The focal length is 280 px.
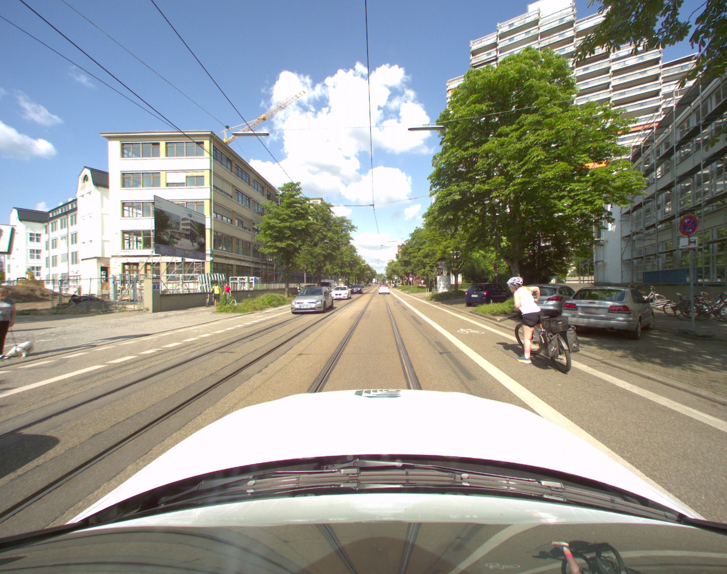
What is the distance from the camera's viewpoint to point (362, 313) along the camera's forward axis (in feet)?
48.4

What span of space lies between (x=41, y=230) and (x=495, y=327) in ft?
343

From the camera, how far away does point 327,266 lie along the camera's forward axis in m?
49.8

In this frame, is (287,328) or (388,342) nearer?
(388,342)

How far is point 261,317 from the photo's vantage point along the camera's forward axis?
561 inches

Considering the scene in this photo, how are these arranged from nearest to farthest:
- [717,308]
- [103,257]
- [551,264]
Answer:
1. [717,308]
2. [551,264]
3. [103,257]

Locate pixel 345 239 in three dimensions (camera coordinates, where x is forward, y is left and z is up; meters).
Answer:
(37.42, 2.26, 6.17)

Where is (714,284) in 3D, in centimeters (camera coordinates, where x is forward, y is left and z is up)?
(1388, -1820, 12)

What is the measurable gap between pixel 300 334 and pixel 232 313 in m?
10.2

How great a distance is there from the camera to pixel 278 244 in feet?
79.4

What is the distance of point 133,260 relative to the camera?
37.7 meters

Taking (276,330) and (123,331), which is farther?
(123,331)

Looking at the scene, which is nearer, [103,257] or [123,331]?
[123,331]

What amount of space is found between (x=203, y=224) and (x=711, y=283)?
30.9 m

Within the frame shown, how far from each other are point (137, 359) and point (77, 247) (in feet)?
249

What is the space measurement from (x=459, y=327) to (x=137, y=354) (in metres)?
9.07

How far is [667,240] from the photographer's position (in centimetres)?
1847

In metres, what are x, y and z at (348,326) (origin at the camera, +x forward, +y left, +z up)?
(10.07, 0.51, -1.38)

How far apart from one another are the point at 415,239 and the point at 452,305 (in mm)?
27847

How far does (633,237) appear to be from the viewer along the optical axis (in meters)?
23.5

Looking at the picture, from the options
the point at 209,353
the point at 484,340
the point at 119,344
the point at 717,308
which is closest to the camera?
the point at 209,353

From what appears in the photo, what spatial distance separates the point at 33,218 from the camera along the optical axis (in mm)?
70908

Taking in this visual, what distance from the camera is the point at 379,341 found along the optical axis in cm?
740
